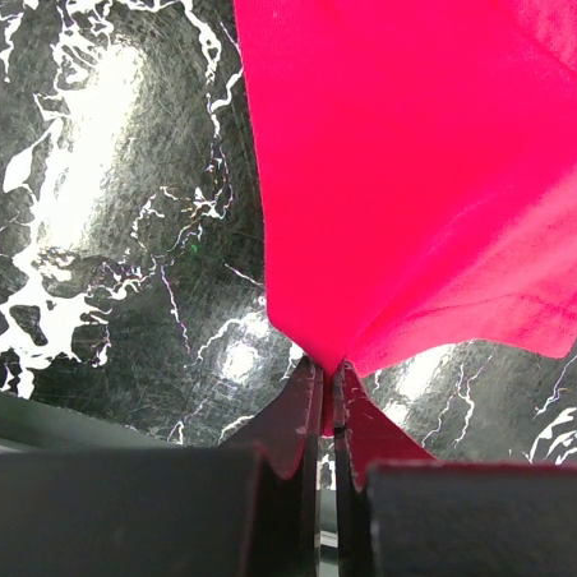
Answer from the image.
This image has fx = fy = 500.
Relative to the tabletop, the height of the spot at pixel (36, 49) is 0.0 centimetres.
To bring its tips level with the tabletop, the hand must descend 5.5 centimetres.
